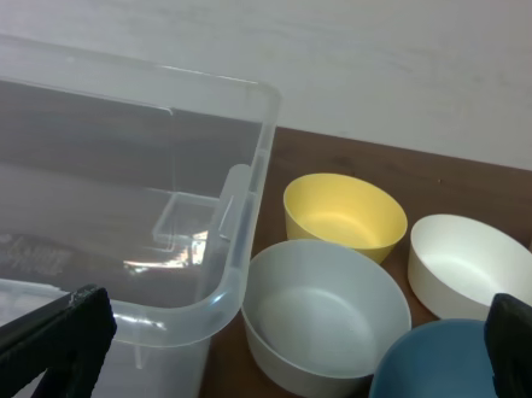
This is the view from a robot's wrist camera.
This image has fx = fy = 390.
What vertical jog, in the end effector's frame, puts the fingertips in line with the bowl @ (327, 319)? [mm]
For the arm to point straight at the bowl @ (327, 319), its up/down shift in the end effector's frame is 153 mm down.

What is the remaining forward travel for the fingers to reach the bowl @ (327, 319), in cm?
15.9 cm.

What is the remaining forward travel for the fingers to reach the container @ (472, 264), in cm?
24.4 cm.

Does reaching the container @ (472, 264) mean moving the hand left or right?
Easy: right.

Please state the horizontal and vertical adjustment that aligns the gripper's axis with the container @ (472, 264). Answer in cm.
Go 17.5 cm to the right and 16.5 cm down.

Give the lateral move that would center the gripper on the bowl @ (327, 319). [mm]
26 mm to the right, approximately.

